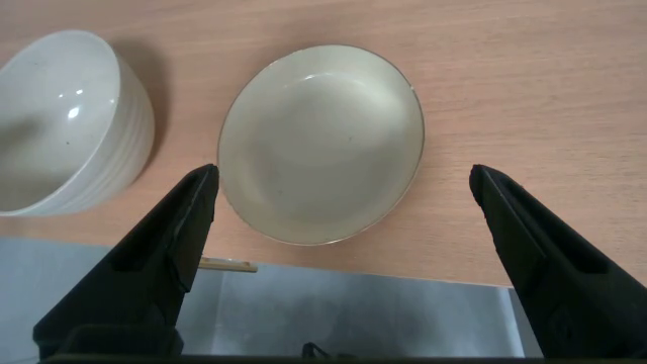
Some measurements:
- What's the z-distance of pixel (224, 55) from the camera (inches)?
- 13.3 inches.
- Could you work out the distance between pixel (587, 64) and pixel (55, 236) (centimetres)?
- 46.7 centimetres.
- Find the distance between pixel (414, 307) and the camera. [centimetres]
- 87.4 centimetres.
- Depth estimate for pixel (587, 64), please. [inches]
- 8.9 inches.
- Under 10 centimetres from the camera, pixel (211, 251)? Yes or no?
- No.
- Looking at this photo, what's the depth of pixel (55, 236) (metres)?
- 0.313 metres.
